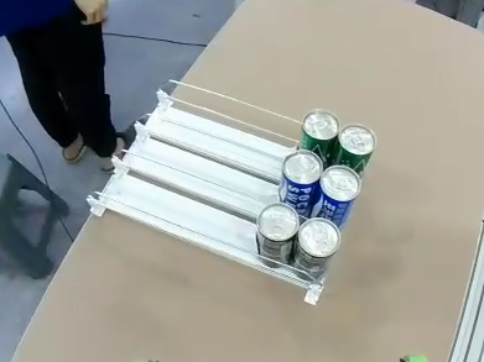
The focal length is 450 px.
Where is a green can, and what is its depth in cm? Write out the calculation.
Pixel: (355, 147)
Endpoints: (337, 141), (371, 153)
Apparent size = sqrt((371 - 337)**2 + (153 - 141)**2) = 36 px
Actual size ~ 4.8 cm
Distance from the camera = focal length * actual size / apparent size = 450 * 4.8 / 36 = 60.0 cm
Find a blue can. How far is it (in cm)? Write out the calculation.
Pixel: (302, 168)
Endpoints: (281, 180), (319, 185)
Apparent size = sqrt((319 - 281)**2 + (185 - 180)**2) = 38 px
Actual size ~ 4.9 cm
Distance from the camera = focal length * actual size / apparent size = 450 * 4.9 / 38 = 58.0 cm
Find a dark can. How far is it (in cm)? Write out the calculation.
Pixel: (277, 219)
Endpoints: (256, 234), (295, 234)
Apparent size = 295 - 256 = 39 px
Actual size ~ 4.7 cm
Distance from the camera = focal length * actual size / apparent size = 450 * 4.7 / 39 = 54.2 cm
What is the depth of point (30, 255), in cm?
138.8
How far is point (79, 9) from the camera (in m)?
0.993
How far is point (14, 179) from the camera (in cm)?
124.7
